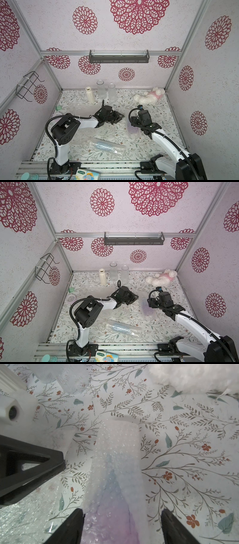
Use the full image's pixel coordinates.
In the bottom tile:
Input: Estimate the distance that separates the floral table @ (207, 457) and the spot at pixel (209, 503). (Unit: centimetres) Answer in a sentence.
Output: The direct distance between the floral table @ (207, 457) and the spot at pixel (209, 503) works out to 7.5 centimetres.
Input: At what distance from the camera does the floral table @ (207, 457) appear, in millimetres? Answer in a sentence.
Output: Relative to the camera, the floral table @ (207, 457) sits at a depth of 211 millimetres.
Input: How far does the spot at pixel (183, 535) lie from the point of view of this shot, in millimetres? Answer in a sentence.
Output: The camera sees the spot at pixel (183, 535) at a depth of 67 millimetres.
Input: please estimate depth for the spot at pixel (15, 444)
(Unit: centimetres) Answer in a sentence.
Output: In this image, the depth of the spot at pixel (15, 444) is roughly 13.9 centimetres.
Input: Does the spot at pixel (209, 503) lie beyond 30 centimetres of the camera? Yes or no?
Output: no
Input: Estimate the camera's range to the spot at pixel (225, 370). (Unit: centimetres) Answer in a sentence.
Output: From the viewpoint of this photo, the spot at pixel (225, 370) is 14.0 centimetres away.
